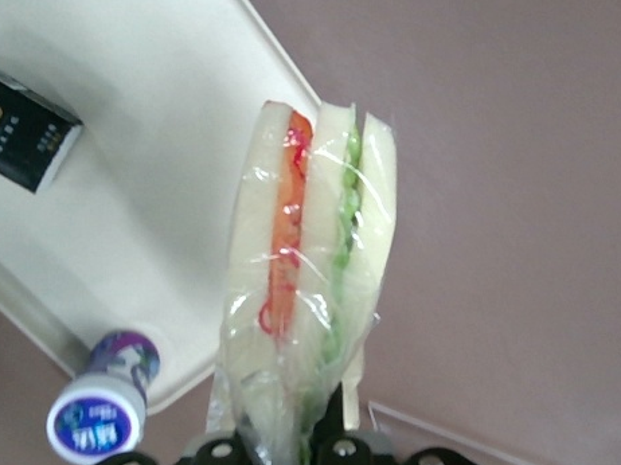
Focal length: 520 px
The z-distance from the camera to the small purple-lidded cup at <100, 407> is 31.1cm.
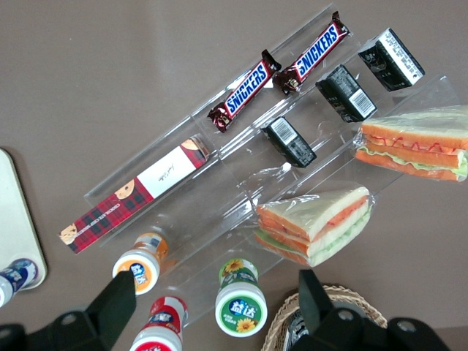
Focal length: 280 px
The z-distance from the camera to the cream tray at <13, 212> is 50.2cm.
